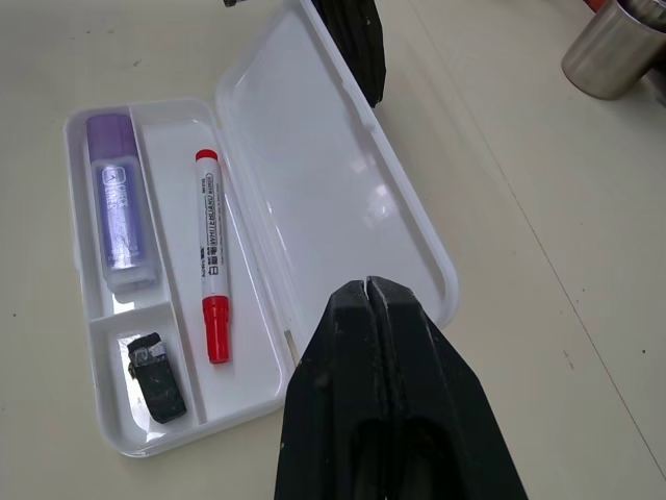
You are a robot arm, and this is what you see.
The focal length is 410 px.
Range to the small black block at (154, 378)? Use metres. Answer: 0.186
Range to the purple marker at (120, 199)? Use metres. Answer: 0.224
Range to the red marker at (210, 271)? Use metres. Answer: 0.217
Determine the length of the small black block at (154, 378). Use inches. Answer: 1.6
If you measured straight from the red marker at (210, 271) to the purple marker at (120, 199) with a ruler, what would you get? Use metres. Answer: 0.065
